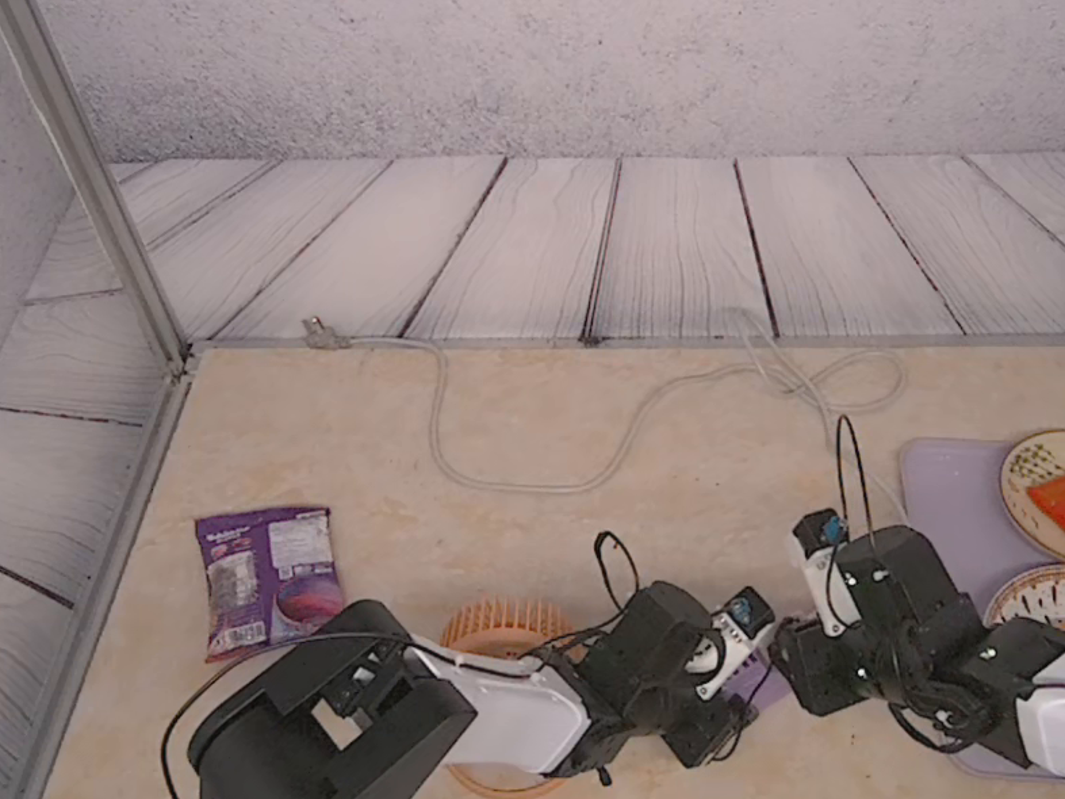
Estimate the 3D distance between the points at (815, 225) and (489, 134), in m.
0.37
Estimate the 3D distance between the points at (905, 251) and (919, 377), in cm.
15.0
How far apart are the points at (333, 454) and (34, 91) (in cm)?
45.7
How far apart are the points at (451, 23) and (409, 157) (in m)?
0.16
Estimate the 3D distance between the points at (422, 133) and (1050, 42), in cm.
62.5
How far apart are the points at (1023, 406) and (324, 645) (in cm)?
91.6
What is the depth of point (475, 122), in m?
1.05
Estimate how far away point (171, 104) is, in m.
1.03
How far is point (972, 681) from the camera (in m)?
0.62
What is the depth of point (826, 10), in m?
0.96
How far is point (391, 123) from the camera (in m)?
1.05
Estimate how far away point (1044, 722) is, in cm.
58.1
